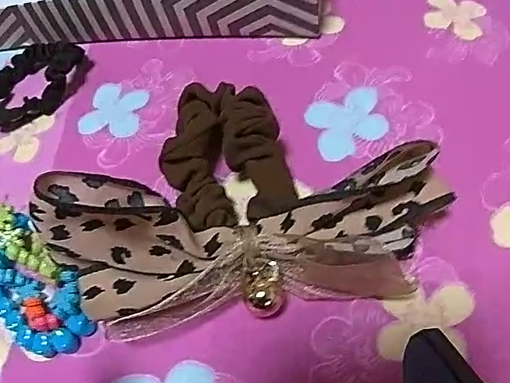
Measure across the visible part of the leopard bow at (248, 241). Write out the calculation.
Physical size ≈ 12.7 cm
Edge pixels: (55, 258), (416, 228)
Apparent size = sqrt((416 - 55)^2 + (258 - 228)^2) = 362 px
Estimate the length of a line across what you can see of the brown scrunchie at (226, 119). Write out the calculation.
Physical size ≈ 4.8 cm
Edge pixels: (160, 168), (278, 137)
Apparent size = sqrt((278 - 160)^2 + (168 - 137)^2) = 122 px
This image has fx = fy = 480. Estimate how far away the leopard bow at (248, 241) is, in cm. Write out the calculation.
Distance from the camera = focal length * physical size / apparent size = 480 * 12.7 / 362 = 16.8 cm
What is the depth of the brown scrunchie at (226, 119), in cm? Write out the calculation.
Distance from the camera = focal length * physical size / apparent size = 480 * 4.8 / 122 = 18.9 cm
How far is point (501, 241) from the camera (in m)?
0.154
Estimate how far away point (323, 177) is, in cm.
19.0
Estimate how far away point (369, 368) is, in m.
0.145
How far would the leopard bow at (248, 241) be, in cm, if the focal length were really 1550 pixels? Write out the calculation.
Distance from the camera = focal length * physical size / apparent size = 1550 * 12.7 / 362 = 54.4 cm
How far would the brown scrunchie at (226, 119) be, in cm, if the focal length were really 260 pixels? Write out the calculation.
Distance from the camera = focal length * physical size / apparent size = 260 * 4.8 / 122 = 10.2 cm
